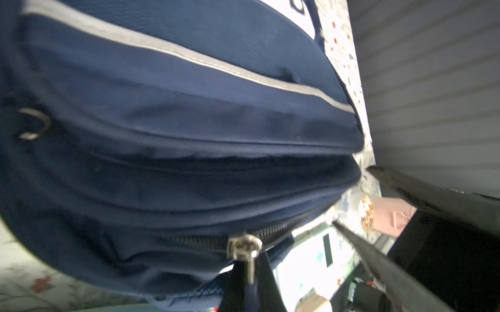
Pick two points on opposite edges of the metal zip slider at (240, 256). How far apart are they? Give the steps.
True size ≈ 1.2 cm
Endpoints: (226, 253), (254, 260)
Size in the image = √((254 - 226)² + (260 - 253)²) = 29 px
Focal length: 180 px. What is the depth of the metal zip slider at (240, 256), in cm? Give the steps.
Distance from the camera = focal length · true size / size in the image = 180 · 1.2 / 29 = 7.4 cm
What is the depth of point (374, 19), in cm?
51.8
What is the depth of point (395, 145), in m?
0.54
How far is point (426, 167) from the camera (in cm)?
49.0
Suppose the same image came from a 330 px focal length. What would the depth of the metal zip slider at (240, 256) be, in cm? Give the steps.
Distance from the camera = focal length · true size / size in the image = 330 · 1.2 / 29 = 13.7 cm
